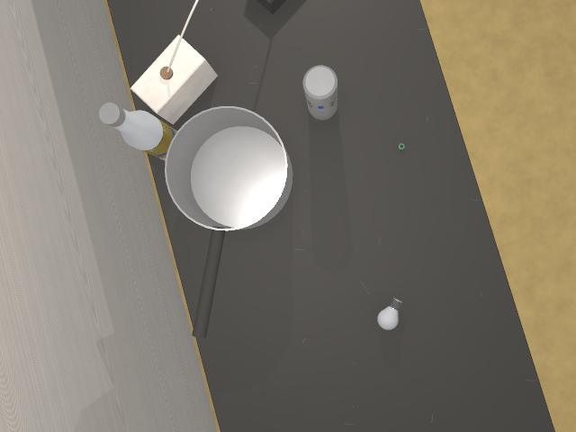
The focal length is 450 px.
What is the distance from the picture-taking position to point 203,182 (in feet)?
2.732

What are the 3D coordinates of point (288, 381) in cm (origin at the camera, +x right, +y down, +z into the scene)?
(0.1, 29.6, 80.5)

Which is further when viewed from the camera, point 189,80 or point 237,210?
point 237,210

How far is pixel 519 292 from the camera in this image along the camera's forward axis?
1.563 m

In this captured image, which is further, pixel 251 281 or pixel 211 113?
pixel 251 281

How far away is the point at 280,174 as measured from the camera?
0.818m

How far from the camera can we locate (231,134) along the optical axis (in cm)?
83.0

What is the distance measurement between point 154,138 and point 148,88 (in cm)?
11.9

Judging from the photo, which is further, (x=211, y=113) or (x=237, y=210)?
(x=237, y=210)

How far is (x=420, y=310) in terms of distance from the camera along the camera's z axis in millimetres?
785

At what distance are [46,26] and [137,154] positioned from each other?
20.16 inches

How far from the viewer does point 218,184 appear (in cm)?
83.0

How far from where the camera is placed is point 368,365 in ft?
2.596

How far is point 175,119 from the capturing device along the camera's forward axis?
83.8 centimetres

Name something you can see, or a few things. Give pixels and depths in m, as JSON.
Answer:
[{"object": "pot", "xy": [226, 182], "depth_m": 0.828}, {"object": "bulb", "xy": [390, 315], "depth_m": 0.759}, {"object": "bottle", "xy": [139, 129], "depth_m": 0.675}, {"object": "can", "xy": [320, 92], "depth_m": 0.684}]

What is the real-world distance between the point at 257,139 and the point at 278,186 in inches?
3.79

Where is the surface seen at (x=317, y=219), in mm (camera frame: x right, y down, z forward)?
(53, 6, 811)

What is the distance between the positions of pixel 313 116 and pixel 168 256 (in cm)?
105.2
